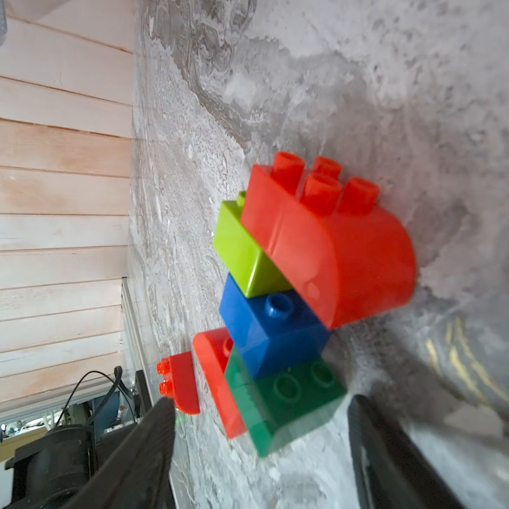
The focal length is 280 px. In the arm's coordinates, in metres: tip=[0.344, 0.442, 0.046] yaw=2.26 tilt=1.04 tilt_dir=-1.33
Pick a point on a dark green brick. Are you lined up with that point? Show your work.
Dark green brick: at (289, 392)
Where the gripper would land if lowered vertically: (265, 413)
Error right in the image ≈ 0.006 m
Error up in the image ≈ 0.008 m
Image right, in the arm's axes = (cos(yaw), sin(yaw)) = (cos(2.26), sin(2.26)) = (-0.636, 0.772)
Image up, in the arm's axes = (-sin(yaw), cos(yaw)) = (-0.772, -0.636)
Move = error right × image right + error up × image up = 0.006 × (-0.636, 0.772) + 0.008 × (-0.772, -0.636) = (-0.010, 0.000) m
New position = tip + move = (0.344, 0.442) + (-0.010, 0.000) = (0.334, 0.442) m
Distance to move = √((-0.010)² + 0.000²) = 0.010 m
Lined up (within 0.02 m)? 0.010 < 0.02, so yes
